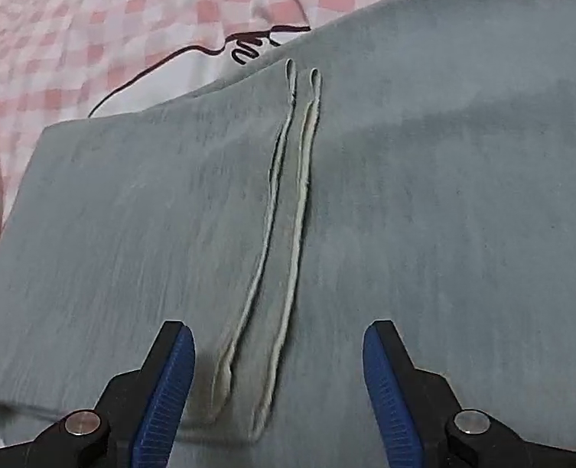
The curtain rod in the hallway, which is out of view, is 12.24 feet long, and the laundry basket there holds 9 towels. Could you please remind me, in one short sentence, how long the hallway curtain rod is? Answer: The hallway curtain rod is 12.24 feet long.
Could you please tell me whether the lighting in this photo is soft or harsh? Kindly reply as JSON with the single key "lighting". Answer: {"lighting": "soft"}
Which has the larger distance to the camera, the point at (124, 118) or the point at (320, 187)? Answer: the point at (124, 118)
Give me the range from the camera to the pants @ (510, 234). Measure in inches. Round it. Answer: 5 inches
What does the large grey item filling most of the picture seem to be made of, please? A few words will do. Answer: Soft woven fabric.
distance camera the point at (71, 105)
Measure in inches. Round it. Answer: 12 inches
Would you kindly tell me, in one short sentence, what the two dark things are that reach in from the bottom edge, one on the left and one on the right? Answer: They are the two fingers of the gripper.
